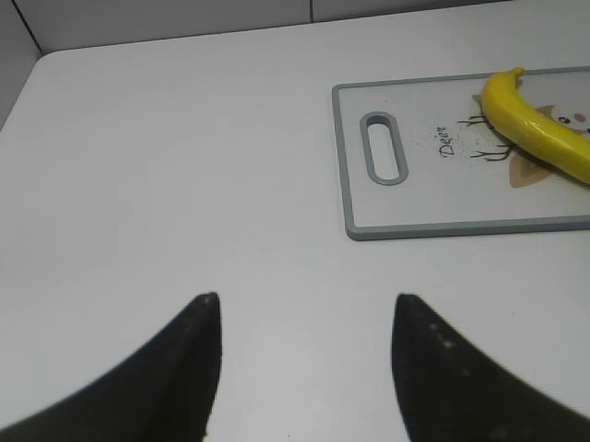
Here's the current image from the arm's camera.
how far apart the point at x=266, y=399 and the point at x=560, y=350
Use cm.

22.0

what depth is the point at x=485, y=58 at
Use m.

0.575

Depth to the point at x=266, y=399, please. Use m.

0.332

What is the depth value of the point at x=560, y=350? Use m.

0.339

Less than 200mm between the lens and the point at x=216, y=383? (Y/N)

Y

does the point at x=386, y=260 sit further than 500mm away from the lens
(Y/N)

N

